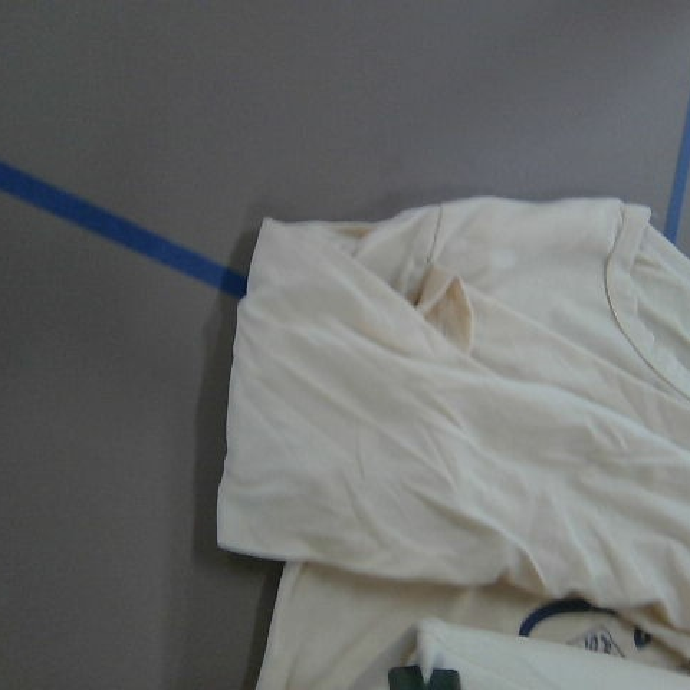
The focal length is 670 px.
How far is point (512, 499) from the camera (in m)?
0.324
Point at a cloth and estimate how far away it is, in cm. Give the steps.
Pixel: (486, 396)
Opposite edges: (515, 589), (604, 200)
Apparent size = √((604 − 515)² + (589 − 200)²) = 399 px
Actual size ≈ 20.9 cm
Distance = focal length × actual size / apparent size = 670 × 20.9 / 399 = 35.1 cm
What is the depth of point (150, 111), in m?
0.281
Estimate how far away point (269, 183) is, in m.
0.299
